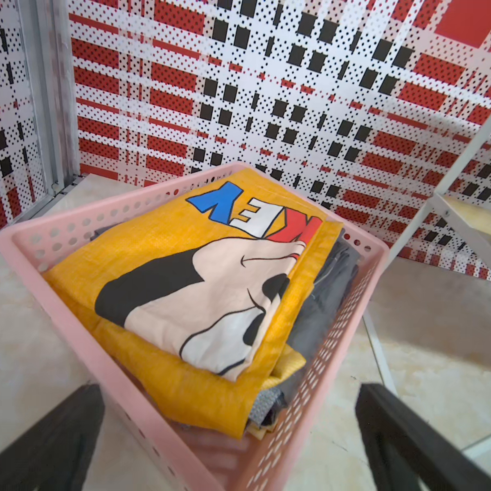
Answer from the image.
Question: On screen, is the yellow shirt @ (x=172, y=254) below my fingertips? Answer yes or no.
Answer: no

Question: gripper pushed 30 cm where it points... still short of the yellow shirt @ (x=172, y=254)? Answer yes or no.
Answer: no

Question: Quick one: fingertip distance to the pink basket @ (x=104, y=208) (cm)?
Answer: 23.8 cm

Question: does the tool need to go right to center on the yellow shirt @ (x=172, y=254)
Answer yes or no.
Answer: no

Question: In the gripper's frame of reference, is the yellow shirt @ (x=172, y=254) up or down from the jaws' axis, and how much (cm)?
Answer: 4.0 cm down

